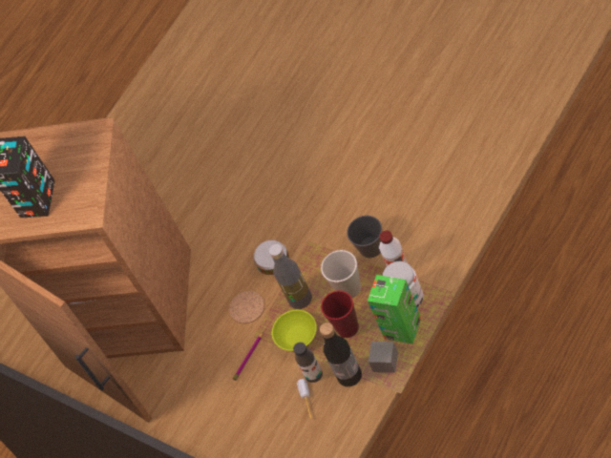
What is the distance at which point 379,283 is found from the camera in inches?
147.65

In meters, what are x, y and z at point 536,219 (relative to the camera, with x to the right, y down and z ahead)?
(0.695, -0.027, 4.997)

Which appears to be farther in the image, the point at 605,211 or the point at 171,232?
the point at 605,211

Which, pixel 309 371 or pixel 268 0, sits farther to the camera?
pixel 268 0

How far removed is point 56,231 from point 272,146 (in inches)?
33.97

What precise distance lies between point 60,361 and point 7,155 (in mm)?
736

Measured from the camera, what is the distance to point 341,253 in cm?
392.5

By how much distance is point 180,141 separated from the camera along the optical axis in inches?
171.24

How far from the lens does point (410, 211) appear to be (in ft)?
13.31

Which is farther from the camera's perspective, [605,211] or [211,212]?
[605,211]

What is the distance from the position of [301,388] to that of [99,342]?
1.792 ft

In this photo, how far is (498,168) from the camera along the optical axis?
4.06m

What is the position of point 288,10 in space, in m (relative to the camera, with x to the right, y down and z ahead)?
(-0.045, -0.591, 4.495)

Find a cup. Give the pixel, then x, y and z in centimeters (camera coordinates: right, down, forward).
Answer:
(366, 235), at (14.7, 1.5, 403.6)

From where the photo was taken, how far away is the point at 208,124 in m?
4.36

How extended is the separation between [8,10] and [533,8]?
7.885ft

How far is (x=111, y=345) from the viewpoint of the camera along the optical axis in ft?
13.28

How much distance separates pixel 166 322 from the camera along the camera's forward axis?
389.9cm
